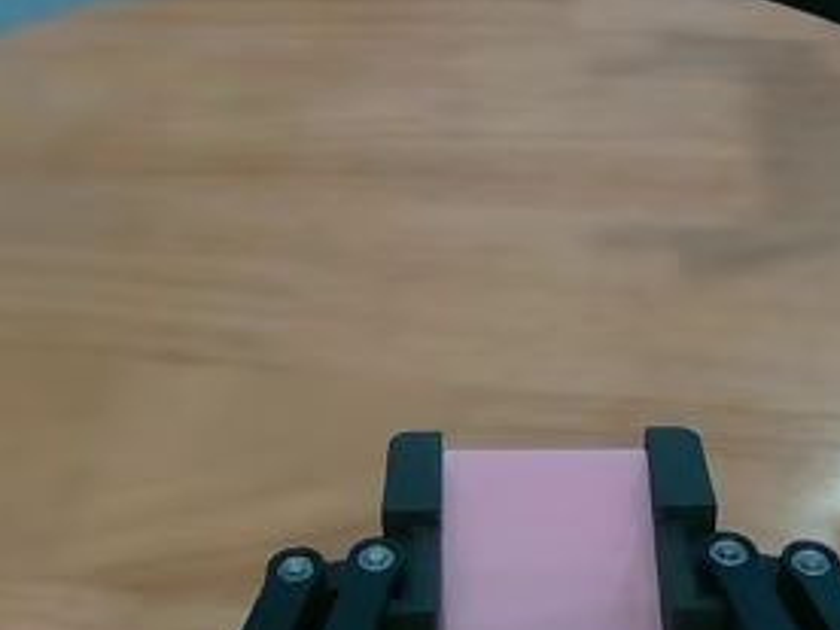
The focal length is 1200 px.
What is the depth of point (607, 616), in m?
0.151
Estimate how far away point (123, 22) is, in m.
0.516
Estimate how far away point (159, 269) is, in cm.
40.1
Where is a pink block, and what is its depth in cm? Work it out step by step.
Pixel: (549, 531)
Endpoints: (442, 573), (655, 573)
Size in the image = 655 − 442 = 213 px
Actual size ≈ 2.8 cm
Depth = focal length × actual size / size in the image = 1200 × 2.8 / 213 = 15.8 cm
